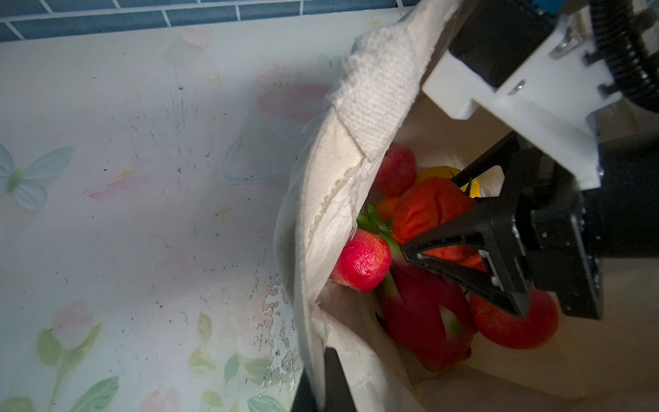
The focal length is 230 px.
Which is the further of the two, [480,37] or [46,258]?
[46,258]

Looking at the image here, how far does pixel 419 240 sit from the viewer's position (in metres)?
0.162

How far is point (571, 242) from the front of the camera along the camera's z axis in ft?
0.314

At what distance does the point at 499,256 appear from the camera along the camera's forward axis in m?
0.119

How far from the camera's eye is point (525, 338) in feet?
0.554

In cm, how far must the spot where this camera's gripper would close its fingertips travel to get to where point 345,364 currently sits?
4.0

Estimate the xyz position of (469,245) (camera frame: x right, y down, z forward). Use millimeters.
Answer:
(82, 11, 126)

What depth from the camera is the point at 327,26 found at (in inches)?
17.98

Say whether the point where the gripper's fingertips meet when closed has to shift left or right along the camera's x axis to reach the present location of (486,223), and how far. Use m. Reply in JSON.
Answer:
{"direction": "right", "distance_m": 0.082}

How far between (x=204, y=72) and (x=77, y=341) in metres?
0.389

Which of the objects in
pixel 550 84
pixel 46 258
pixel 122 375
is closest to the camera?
pixel 550 84

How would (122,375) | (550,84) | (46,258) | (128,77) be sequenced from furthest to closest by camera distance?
1. (128,77)
2. (46,258)
3. (122,375)
4. (550,84)

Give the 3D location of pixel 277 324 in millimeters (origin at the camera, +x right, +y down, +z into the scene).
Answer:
(-54, 116, 289)

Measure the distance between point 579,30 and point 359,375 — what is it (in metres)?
0.168

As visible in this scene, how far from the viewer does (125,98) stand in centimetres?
35.2

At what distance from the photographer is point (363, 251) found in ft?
0.598

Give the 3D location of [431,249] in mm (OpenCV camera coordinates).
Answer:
(81, 17, 168)

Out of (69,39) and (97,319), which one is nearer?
(97,319)

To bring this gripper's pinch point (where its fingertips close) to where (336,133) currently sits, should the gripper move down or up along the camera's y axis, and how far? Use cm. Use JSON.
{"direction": "up", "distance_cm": 8.3}

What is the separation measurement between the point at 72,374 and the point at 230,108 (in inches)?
14.47

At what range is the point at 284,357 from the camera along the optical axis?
28.0cm

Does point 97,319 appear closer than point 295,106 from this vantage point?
Yes

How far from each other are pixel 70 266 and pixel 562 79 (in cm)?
44.8

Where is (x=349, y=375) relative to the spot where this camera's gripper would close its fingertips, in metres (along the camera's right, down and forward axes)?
(0.017, 0.026, 0.034)

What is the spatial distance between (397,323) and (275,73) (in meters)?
0.410

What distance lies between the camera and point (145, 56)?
0.378 meters

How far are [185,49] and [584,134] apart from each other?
0.513m
